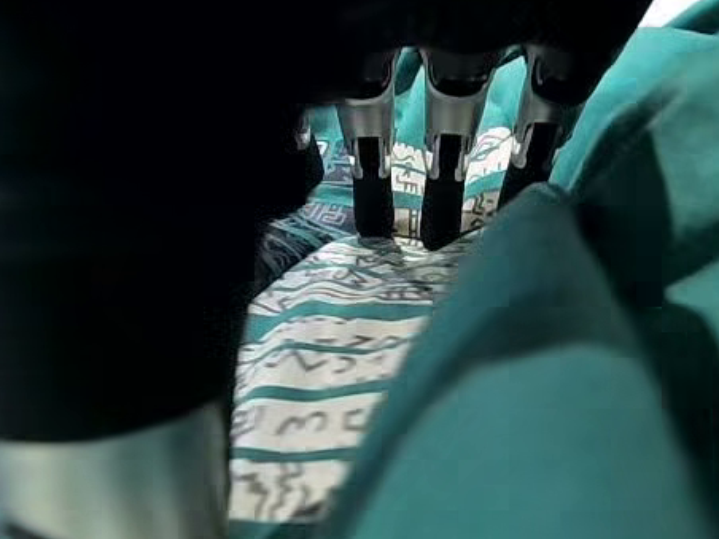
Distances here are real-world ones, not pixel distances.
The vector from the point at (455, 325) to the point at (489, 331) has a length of 0.2 inches.
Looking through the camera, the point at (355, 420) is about 3.3 inches away.
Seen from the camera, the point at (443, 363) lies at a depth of 2.4 inches.
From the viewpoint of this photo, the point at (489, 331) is 2.4 inches away.
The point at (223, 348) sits 2.3 inches from the camera.
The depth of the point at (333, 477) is 3.0 inches.
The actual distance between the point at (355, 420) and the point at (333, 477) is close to 0.4 inches.
